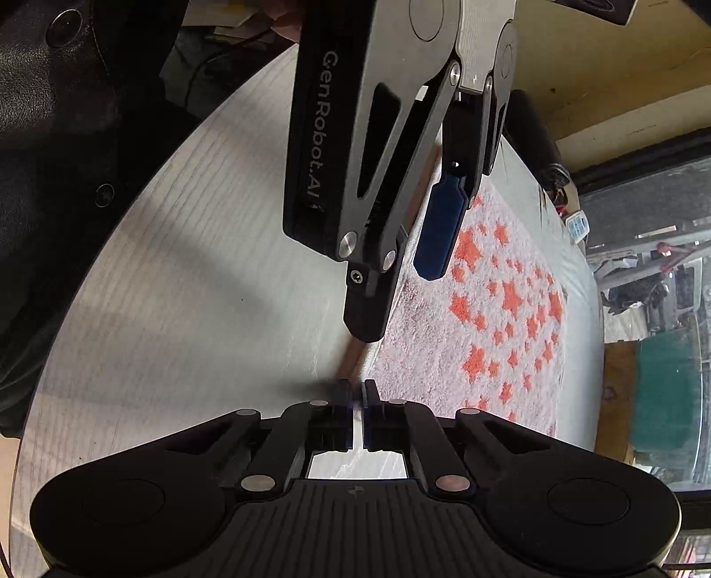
> i need the depth for the spot near (577, 226)
Use inches. Number only.
19.6
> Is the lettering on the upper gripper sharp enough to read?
Yes, it's readable
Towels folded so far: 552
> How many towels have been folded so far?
So far, 552 towels have been folded.
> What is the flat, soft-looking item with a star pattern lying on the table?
A towel or cloth
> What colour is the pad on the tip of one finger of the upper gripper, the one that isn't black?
Dark blue
> I need the actual distance from the surface at (458, 429) to the surface at (154, 369), not the on-screen one. Use inches. Number only.
4.3
